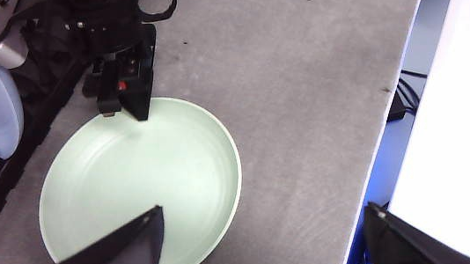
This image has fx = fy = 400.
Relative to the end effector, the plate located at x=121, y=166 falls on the left.
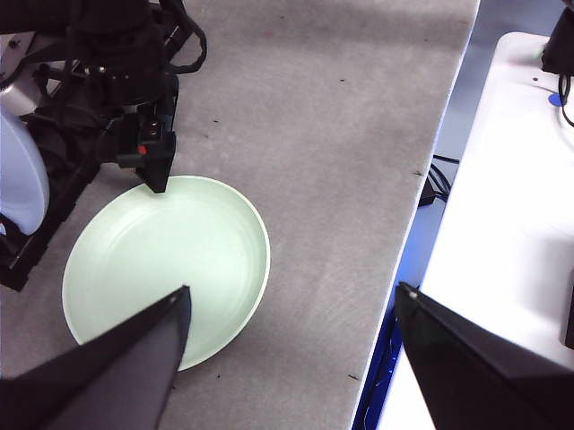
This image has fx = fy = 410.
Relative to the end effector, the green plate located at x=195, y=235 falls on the left.
